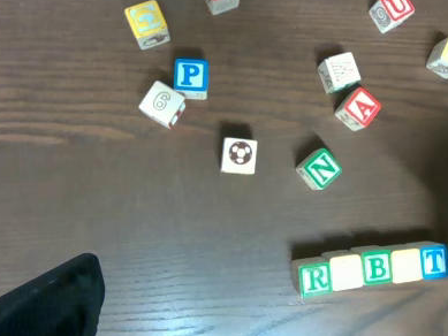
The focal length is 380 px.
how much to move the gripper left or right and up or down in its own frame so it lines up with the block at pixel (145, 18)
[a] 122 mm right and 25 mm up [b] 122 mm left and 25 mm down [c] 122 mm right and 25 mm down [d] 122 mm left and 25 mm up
[d] 122 mm left and 25 mm up
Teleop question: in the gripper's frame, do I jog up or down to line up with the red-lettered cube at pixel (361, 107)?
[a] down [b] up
[a] down
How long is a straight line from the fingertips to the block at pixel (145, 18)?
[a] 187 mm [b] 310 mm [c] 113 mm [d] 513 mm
[b] 310 mm
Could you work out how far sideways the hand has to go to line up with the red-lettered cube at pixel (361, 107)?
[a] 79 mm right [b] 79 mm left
[a] 79 mm right
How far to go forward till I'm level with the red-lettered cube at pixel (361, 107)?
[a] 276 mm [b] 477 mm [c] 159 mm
[a] 276 mm
